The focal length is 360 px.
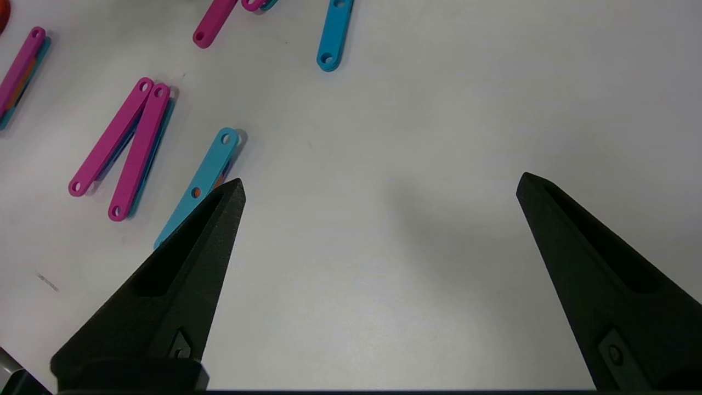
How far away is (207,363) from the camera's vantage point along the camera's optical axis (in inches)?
10.59

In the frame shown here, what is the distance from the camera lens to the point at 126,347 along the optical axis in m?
0.065

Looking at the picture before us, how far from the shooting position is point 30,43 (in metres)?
0.387

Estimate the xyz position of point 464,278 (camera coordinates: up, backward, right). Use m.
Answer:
(-0.050, -0.231, 0.072)

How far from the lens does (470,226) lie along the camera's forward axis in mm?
237

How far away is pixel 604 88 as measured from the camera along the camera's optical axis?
0.762 ft

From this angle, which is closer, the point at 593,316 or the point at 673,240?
the point at 593,316

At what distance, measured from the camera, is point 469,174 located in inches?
9.61

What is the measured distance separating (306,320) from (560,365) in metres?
0.163

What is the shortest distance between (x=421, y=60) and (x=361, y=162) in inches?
3.57

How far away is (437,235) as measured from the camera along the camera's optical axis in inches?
9.50

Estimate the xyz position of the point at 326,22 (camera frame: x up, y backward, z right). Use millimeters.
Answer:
(146, -289, -22)

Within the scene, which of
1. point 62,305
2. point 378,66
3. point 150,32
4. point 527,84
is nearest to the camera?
point 527,84

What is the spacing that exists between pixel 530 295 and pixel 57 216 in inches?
16.39

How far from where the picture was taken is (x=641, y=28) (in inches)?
9.17

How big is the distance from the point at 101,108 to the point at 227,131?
166 millimetres

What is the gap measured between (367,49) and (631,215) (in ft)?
0.706

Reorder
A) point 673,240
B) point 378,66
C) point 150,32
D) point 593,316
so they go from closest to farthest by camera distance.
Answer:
1. point 593,316
2. point 673,240
3. point 378,66
4. point 150,32

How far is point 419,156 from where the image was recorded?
256 millimetres

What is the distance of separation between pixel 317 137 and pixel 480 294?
16.3 cm

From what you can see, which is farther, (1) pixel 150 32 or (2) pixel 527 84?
(1) pixel 150 32

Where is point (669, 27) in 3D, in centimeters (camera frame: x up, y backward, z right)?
(11.2, -22.9, 20.4)

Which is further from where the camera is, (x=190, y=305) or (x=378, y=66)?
(x=378, y=66)
